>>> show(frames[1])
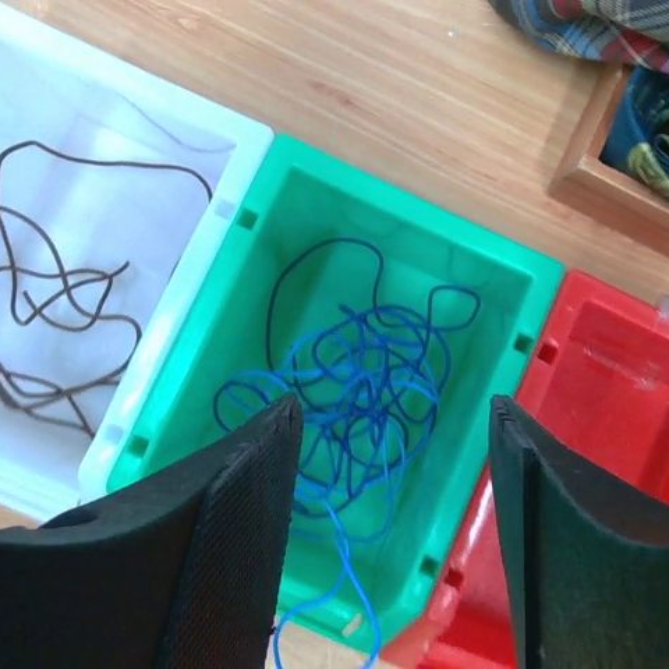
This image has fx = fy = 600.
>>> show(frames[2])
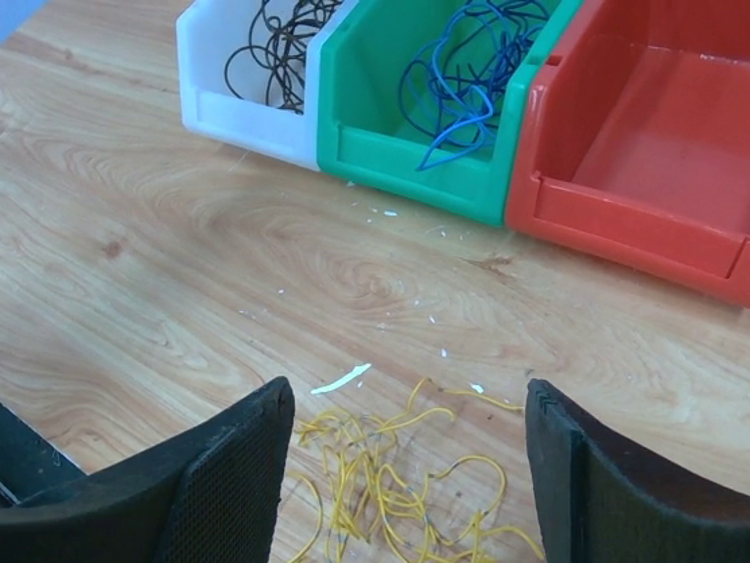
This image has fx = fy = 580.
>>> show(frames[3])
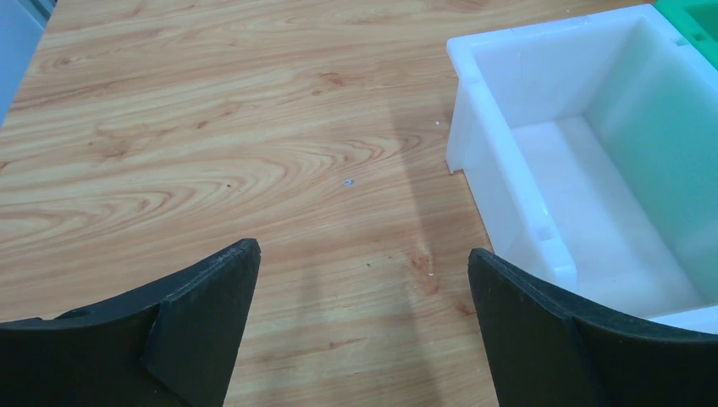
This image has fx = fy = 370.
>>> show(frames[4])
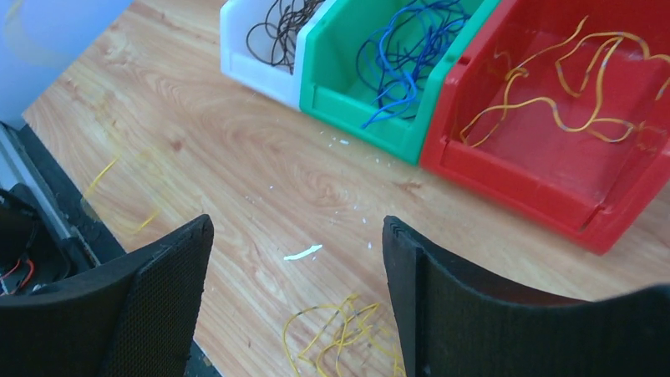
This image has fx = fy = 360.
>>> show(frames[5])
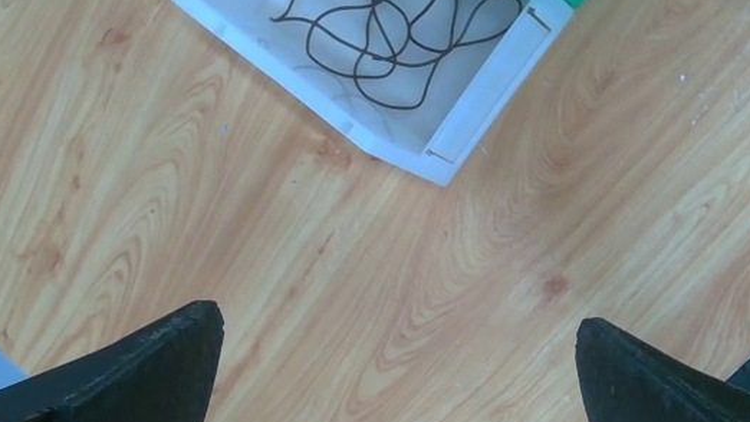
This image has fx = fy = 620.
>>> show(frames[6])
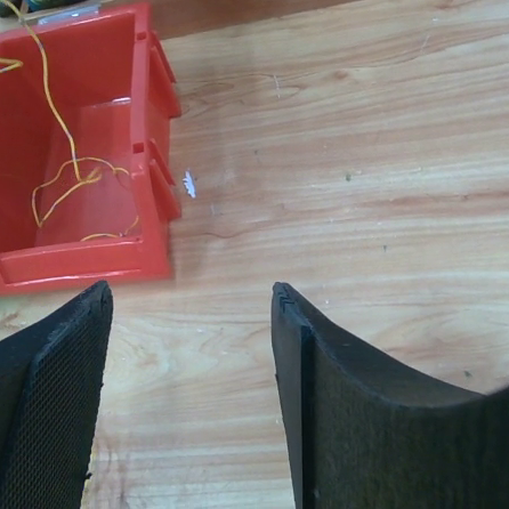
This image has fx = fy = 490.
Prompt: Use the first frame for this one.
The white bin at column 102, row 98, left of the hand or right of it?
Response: For alignment with the white bin at column 102, row 98, the direction of travel is left.

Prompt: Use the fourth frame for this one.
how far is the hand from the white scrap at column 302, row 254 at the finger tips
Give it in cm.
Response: The white scrap at column 302, row 254 is located 15.0 cm from the end effector's fingertips.

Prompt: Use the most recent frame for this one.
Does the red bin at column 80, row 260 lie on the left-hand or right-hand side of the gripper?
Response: Relative to my fingers, the red bin at column 80, row 260 is on my left.

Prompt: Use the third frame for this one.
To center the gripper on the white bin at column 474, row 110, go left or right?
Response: To center on the white bin at column 474, row 110, the arm must translate right.

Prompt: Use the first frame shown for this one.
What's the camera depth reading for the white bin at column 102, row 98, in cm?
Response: The camera depth at the white bin at column 102, row 98 is 23.9 cm.

